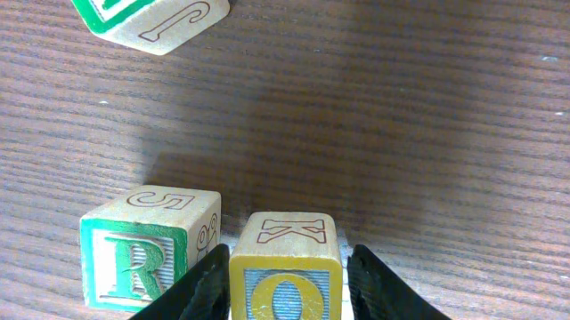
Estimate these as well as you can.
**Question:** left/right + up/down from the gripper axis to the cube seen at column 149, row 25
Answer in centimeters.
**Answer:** left: 3.4, then up: 7.1

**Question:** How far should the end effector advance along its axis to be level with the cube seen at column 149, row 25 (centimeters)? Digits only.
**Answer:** 1.0

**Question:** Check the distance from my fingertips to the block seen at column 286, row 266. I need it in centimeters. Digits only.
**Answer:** 2.2

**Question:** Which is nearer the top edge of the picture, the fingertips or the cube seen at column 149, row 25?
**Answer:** the cube seen at column 149, row 25

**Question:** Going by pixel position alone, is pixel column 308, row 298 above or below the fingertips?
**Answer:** below

